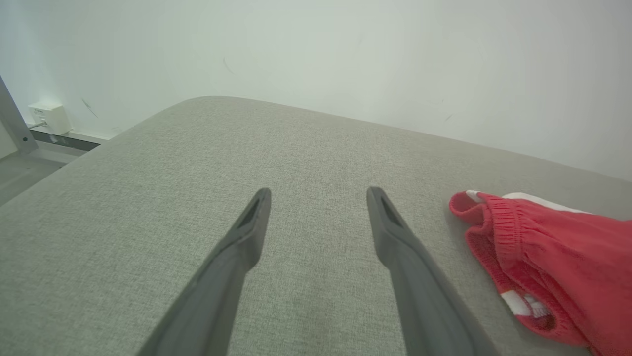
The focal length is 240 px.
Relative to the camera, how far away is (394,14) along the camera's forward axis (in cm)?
51.1

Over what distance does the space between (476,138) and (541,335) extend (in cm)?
59.6

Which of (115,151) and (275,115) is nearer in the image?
(115,151)

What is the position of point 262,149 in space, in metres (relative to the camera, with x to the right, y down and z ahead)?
(-0.071, -0.048, 0.308)

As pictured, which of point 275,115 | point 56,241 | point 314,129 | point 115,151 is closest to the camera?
point 56,241

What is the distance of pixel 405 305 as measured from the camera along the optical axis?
6.9cm

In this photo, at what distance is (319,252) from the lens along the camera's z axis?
7.99 inches

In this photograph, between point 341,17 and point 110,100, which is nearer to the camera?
point 341,17

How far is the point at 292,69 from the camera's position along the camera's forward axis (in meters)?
0.595

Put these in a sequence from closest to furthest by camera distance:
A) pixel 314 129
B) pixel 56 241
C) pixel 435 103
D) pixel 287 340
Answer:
1. pixel 287 340
2. pixel 56 241
3. pixel 314 129
4. pixel 435 103

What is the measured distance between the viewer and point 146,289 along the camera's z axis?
16.5 cm

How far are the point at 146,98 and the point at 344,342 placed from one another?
2.647ft

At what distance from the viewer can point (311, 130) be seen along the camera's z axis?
0.377m

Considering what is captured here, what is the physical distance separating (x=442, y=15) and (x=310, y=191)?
529 mm

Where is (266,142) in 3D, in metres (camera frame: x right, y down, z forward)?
(-0.069, -0.060, 0.324)

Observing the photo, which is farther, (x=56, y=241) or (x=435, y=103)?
(x=435, y=103)

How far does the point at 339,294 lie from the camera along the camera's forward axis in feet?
0.593

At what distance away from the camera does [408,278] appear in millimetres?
68

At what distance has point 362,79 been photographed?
0.592 meters

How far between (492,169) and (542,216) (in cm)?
19.4

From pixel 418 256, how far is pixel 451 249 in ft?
0.598

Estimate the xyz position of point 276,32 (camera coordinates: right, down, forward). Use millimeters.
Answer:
(-95, -360, 553)

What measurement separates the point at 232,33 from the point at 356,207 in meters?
0.557
